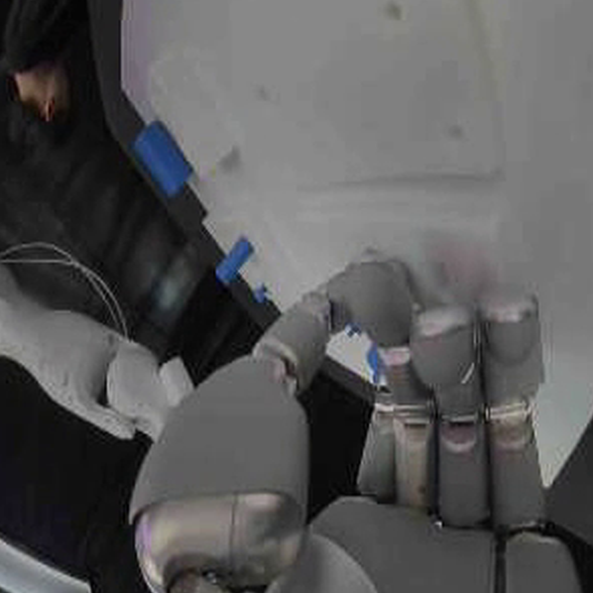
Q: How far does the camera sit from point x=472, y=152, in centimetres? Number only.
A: 6.4
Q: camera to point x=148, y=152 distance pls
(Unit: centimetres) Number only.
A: 24.1
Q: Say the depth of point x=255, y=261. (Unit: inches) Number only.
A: 11.2
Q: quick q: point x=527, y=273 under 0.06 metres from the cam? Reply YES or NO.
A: NO
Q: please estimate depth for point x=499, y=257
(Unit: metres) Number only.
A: 0.078
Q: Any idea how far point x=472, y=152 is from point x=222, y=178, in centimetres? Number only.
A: 20.9
